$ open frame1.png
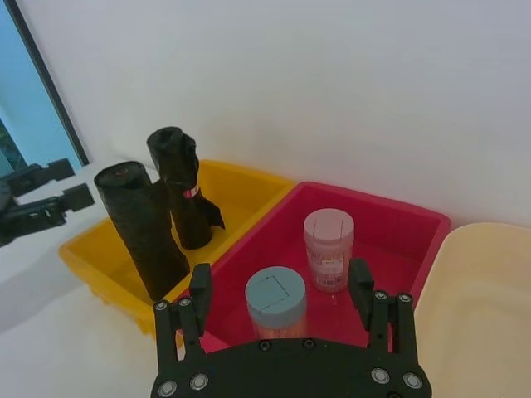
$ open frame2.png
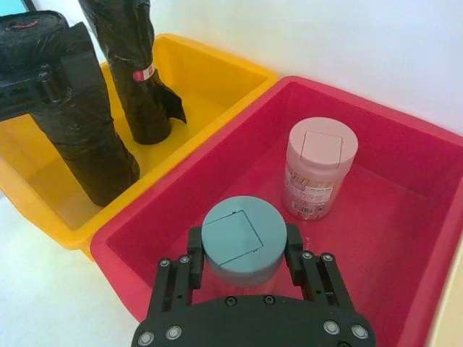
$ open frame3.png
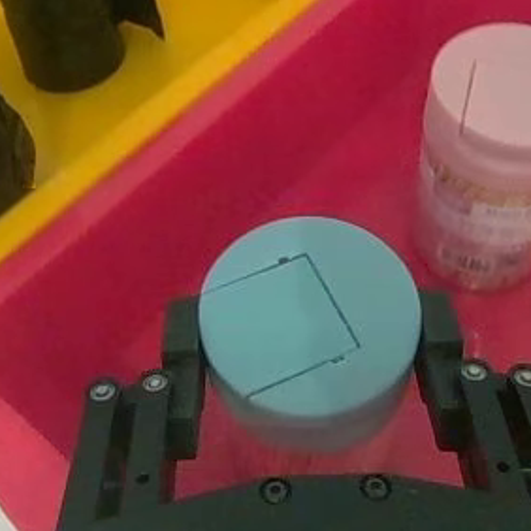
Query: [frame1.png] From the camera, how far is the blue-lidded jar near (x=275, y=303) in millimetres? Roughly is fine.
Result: That's 252 millimeters.
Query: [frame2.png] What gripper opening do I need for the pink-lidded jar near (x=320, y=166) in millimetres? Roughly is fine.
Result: The pink-lidded jar near (x=320, y=166): about 46 millimeters.
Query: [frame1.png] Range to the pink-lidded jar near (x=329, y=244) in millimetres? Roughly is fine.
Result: Estimated at 311 millimeters.
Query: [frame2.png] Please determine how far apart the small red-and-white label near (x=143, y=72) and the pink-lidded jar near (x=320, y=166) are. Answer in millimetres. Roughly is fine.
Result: Looks like 177 millimeters.
